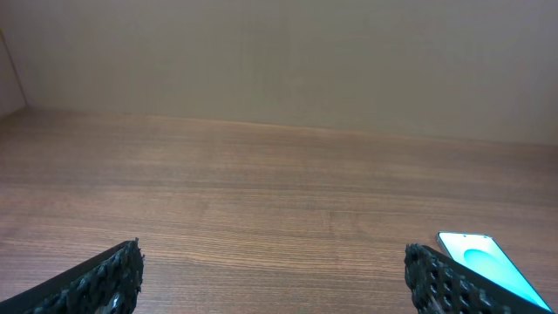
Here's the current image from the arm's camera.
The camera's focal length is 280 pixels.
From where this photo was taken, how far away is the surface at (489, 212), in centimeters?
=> 41.5 cm.
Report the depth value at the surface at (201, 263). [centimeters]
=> 30.0 cm.
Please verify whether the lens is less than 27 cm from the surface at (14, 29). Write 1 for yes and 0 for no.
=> 0
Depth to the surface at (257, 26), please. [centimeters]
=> 53.7 cm.
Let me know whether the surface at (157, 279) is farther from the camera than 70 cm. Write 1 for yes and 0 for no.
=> 0
